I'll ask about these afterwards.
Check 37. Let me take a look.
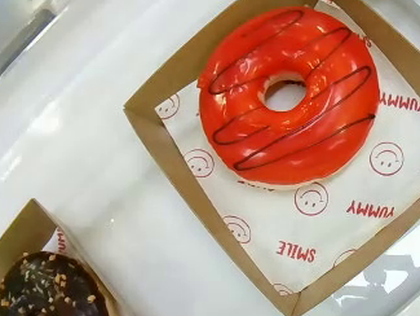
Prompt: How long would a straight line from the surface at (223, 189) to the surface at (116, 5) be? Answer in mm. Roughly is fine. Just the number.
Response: 151

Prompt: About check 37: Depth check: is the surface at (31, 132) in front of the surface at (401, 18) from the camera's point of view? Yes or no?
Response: no

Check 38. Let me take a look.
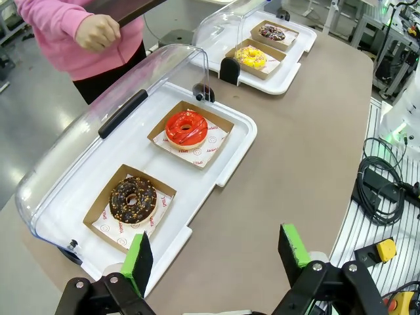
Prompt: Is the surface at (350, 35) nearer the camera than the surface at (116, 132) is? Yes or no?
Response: no

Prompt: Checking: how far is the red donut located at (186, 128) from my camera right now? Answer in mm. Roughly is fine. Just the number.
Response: 507

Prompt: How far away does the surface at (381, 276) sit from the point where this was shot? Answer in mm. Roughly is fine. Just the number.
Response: 491

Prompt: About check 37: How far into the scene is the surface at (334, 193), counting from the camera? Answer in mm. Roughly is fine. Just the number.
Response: 235

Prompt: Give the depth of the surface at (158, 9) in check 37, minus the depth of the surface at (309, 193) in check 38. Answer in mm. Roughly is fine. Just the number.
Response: -168

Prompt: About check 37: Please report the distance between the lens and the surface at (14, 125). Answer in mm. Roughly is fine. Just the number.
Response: 317

